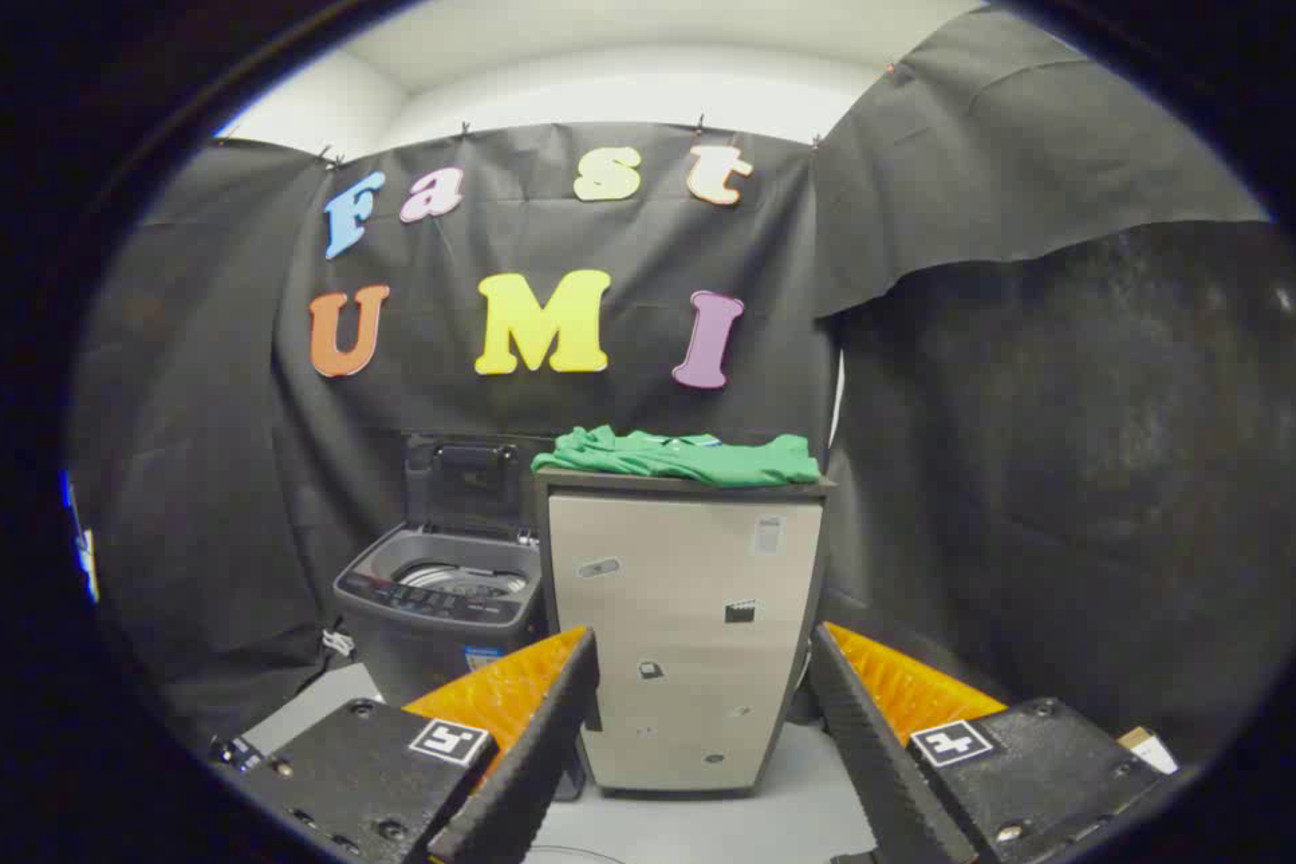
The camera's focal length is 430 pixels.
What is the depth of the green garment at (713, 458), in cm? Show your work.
Actual size ≈ 35.1 cm
Edges: (554, 451), (817, 463)
Size in the image = √((817 − 554)² + (463 − 451)²) = 263 px
Distance = focal length × actual size ÷ size in the image = 430 × 35.1 ÷ 263 = 57.4 cm
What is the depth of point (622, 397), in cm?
111.4
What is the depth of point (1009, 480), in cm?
58.2
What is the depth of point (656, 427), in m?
1.149
